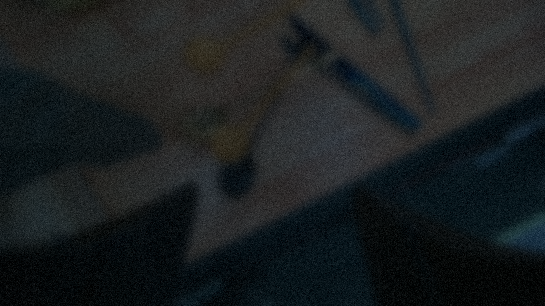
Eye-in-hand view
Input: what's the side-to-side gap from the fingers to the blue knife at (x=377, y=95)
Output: right: 12.5 cm
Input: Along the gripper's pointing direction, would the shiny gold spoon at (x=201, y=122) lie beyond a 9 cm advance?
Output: yes
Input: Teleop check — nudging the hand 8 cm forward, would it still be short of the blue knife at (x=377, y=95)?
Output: yes
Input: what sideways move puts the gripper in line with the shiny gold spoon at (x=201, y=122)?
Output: left: 8.2 cm
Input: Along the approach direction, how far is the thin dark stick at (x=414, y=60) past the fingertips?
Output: 23.8 cm
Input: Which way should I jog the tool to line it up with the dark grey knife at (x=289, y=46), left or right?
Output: right
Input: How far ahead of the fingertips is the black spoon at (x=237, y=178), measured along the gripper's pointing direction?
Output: 9.3 cm
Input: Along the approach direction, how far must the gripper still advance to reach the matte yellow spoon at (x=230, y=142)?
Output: 13.7 cm
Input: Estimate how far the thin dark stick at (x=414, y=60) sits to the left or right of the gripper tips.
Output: right: 17.5 cm
